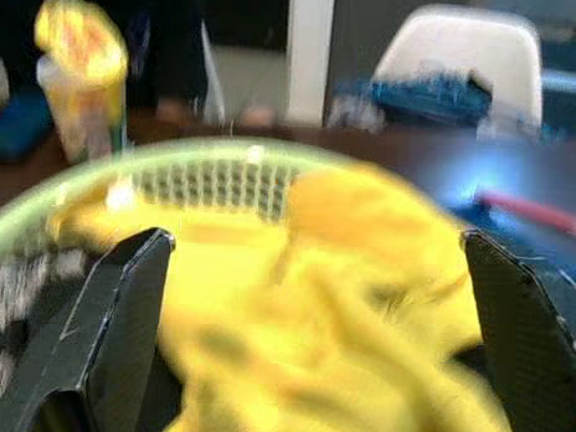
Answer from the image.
1. Estimate the distance that separates the surface at [34, 379] and the surface at [13, 240]. A rough figure will do.
A string stretched from the surface at [34, 379] to the surface at [13, 240] would measure 24 cm.
2. Estimate the distance that separates the surface at [85, 349] and the surface at [153, 284]. A rough figure will do.
A string stretched from the surface at [85, 349] to the surface at [153, 284] would measure 3 cm.
3. Estimate the distance that separates the surface at [207, 193] and the surface at [165, 70]. A rough figure will do.
A string stretched from the surface at [207, 193] to the surface at [165, 70] would measure 49 cm.
